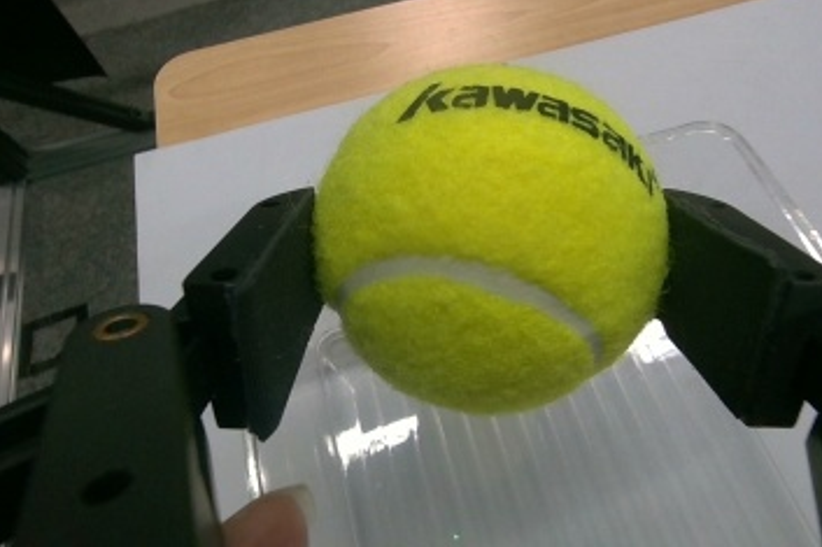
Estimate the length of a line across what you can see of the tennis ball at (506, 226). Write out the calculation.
Physical size ≈ 6.6 cm
Endpoints: (342, 323), (641, 147)
Size in pixels = √((641 − 342)² + (323 − 147)²) = 347 px
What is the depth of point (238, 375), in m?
0.079
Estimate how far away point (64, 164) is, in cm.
111.3
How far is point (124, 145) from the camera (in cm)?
112.9
